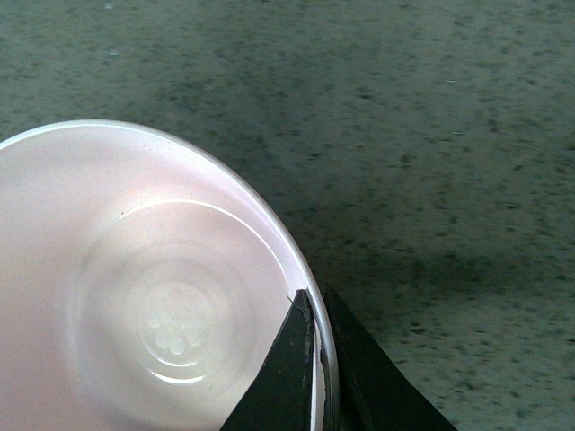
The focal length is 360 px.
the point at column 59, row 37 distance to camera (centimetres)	18.6
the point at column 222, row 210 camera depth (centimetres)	12.8
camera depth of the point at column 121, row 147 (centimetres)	9.6
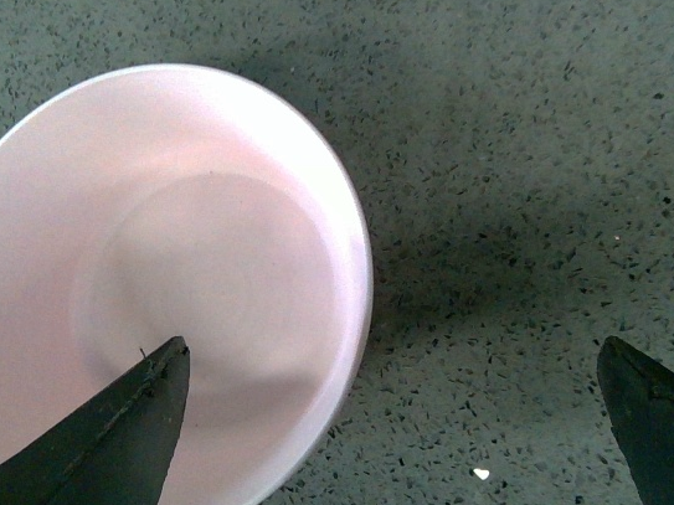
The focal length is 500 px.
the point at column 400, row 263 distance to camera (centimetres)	15.5
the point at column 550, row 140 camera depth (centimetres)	15.3
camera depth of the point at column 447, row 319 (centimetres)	14.9
